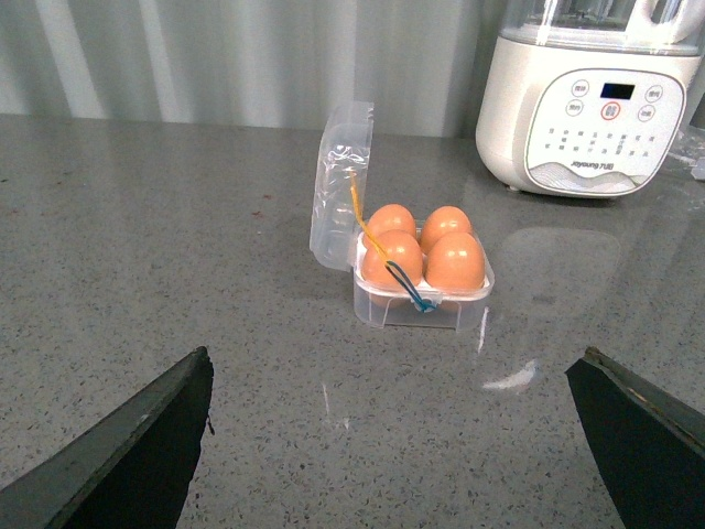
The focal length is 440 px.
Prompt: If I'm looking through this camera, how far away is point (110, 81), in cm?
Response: 71cm

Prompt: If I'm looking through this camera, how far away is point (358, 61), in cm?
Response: 69cm

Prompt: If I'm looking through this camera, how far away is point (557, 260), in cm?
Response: 41cm

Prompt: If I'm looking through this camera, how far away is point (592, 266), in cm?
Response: 40cm

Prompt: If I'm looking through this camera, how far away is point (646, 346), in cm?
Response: 31cm

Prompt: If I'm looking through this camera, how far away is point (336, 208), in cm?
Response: 28cm

